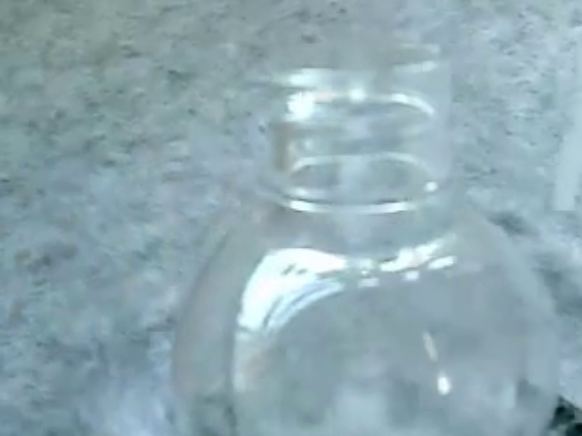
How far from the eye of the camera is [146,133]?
0.837 feet

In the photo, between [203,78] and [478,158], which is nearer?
[478,158]

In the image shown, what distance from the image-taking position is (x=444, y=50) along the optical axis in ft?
0.874

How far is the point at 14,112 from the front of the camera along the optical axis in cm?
26.7

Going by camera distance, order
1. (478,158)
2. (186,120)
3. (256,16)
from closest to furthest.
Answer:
1. (478,158)
2. (186,120)
3. (256,16)

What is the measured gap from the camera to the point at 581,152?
0.766ft

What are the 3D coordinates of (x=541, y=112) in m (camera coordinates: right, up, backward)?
(0.070, 0.029, -0.245)

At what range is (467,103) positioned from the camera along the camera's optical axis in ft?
0.819

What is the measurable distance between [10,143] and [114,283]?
6.8 cm

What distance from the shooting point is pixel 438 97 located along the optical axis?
0.250m

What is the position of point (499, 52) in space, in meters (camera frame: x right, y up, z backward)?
(0.062, 0.049, -0.263)

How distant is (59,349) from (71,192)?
0.053 metres

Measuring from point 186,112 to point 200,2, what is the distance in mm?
55

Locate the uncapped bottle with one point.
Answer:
(357,342)

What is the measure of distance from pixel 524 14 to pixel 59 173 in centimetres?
15.0

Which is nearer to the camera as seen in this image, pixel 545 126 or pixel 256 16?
pixel 545 126

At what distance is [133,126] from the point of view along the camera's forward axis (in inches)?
10.14

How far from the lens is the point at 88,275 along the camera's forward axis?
22.1 centimetres
